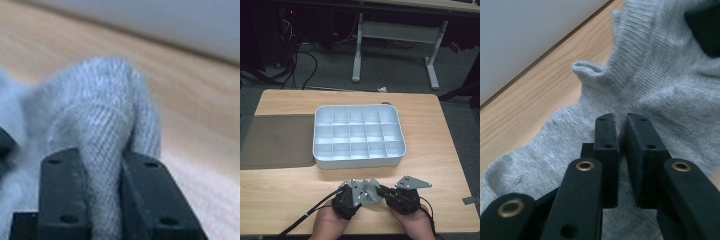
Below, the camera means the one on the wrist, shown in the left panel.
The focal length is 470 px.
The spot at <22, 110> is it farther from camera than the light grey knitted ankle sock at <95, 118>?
Yes.

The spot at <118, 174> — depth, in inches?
3.8 inches.

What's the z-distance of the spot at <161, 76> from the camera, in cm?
19.2 centimetres.

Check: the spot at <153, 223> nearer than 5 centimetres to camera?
No.

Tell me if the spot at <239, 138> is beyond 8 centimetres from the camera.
Yes.

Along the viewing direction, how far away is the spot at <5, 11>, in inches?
9.4 inches.

